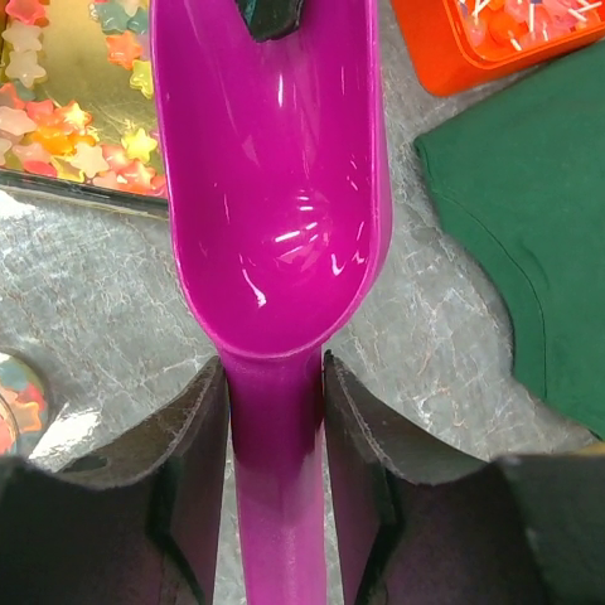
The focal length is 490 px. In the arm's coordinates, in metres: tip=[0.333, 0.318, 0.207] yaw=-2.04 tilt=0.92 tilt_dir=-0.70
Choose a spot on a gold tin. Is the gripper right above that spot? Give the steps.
Gold tin: at (82, 76)
Where the gripper would land: (277, 372)
Gap right in the picture ≈ -0.074 m
Gap up in the picture ≈ 0.166 m
Picture right, in the arm's axes = (cos(yaw), sin(yaw)) = (cos(-2.04), sin(-2.04)) = (-0.452, -0.892)
Picture up, in the arm's axes = (-sin(yaw), cos(yaw)) = (0.892, -0.452)
Move = gap right × picture right + gap up × picture up = -0.074 × (-0.452, -0.892) + 0.166 × (0.892, -0.452) = (0.182, -0.009) m
Goal = tip + move = (0.333, 0.318) + (0.182, -0.009) = (0.515, 0.309) m
Length of the move = √(0.182² + (-0.009)²) = 0.182 m
Lined up (within 0.02 m)? 0.182 ≥ 0.02, so no
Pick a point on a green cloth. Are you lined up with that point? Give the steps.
Green cloth: at (558, 179)
Where the gripper would land: (277, 372)
Gap right in the picture ≈ 0.274 m
Gap up in the picture ≈ 0.120 m
Picture right, in the arm's axes = (cos(yaw), sin(yaw)) = (cos(-2.04), sin(-2.04)) = (-0.452, -0.892)
Picture up, in the arm's axes = (-sin(yaw), cos(yaw)) = (0.892, -0.452)
Move = gap right × picture right + gap up × picture up = 0.274 × (-0.452, -0.892) + 0.120 × (0.892, -0.452) = (-0.017, -0.299) m
Goal = tip + move = (0.333, 0.318) + (-0.017, -0.299) = (0.316, 0.019) m
Length of the move = √((-0.017)² + (-0.299)²) = 0.299 m
Lined up (within 0.02 m)? 0.299 ≥ 0.02, so no
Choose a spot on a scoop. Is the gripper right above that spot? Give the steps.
Scoop: at (274, 125)
Where the gripper would land: (277, 372)
Gap right in the picture ≈ -0.004 m
Gap up in the picture ≈ 0.071 m
Picture right, in the arm's axes = (cos(yaw), sin(yaw)) = (cos(-2.04), sin(-2.04)) = (-0.452, -0.892)
Picture up, in the arm's axes = (-sin(yaw), cos(yaw)) = (0.892, -0.452)
Move = gap right × picture right + gap up × picture up = -0.004 × (-0.452, -0.892) + 0.071 × (0.892, -0.452) = (0.065, -0.029) m
Goal = tip + move = (0.333, 0.318) + (0.065, -0.029) = (0.398, 0.289) m
Length of the move = √(0.065² + (-0.029)²) = 0.071 m
Lined up (within 0.02 m)? 0.071 ≥ 0.02, so no
